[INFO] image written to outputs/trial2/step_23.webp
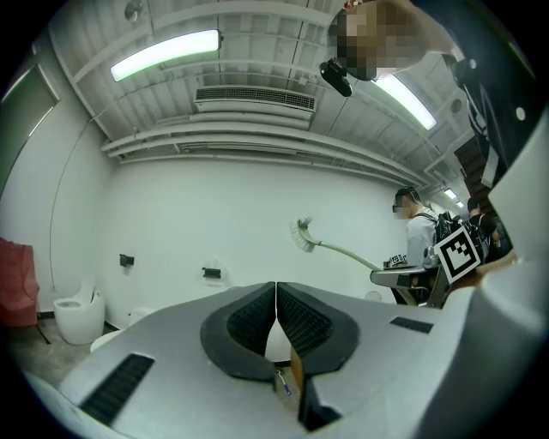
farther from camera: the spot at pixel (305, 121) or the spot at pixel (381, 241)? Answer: the spot at pixel (381, 241)
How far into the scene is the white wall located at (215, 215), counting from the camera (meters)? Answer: about 1.38 m
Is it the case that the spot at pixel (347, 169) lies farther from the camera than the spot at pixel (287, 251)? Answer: yes
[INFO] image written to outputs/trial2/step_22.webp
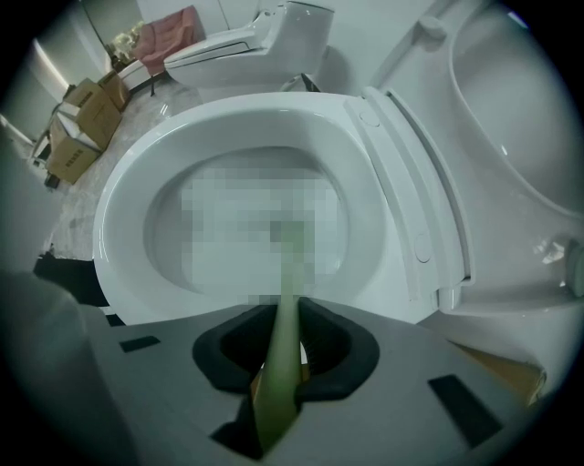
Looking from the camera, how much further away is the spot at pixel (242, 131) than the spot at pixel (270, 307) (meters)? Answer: about 0.08 m
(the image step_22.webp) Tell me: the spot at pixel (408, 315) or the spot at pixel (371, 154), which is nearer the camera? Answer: the spot at pixel (408, 315)
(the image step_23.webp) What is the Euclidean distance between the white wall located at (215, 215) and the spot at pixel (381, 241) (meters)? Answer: about 2.33 m
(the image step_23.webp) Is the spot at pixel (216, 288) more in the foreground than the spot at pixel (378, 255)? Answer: yes
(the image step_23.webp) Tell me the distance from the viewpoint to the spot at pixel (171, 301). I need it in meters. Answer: about 1.00 m
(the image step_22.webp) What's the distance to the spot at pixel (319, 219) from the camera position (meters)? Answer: about 0.29 m
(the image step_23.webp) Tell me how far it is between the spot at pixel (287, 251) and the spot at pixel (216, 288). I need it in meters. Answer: about 0.84 m
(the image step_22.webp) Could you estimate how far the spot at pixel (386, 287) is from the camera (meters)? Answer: about 0.12 m
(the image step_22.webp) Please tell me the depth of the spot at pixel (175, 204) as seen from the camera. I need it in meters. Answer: about 0.24 m
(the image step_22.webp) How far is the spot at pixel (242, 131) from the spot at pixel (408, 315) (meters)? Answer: about 0.33 m
